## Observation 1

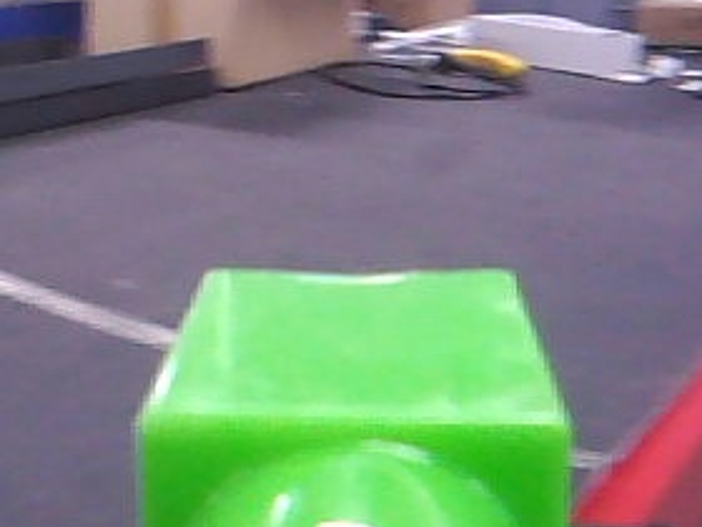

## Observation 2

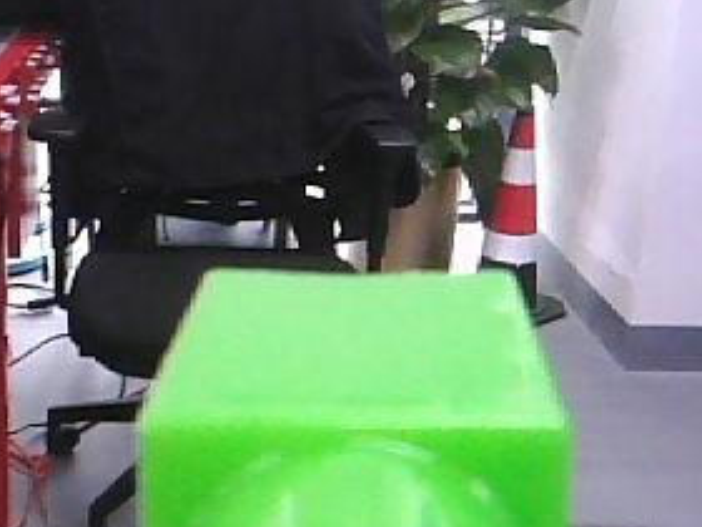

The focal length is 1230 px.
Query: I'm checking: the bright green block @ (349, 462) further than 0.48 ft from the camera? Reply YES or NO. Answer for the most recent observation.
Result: NO
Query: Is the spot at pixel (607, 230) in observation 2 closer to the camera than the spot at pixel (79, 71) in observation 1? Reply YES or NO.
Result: NO
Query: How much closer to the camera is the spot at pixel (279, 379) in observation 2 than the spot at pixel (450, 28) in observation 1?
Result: 6.9 ft
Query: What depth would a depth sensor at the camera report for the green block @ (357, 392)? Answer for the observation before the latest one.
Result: ~0.3 ft
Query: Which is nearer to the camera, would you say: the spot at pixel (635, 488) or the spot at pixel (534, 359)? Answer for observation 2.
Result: the spot at pixel (534, 359)
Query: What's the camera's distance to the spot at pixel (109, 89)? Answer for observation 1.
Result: ~5.0 ft
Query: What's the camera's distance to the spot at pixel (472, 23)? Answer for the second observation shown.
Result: ~9.5 ft
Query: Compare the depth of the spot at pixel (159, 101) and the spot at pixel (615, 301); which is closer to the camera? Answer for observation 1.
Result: the spot at pixel (615, 301)
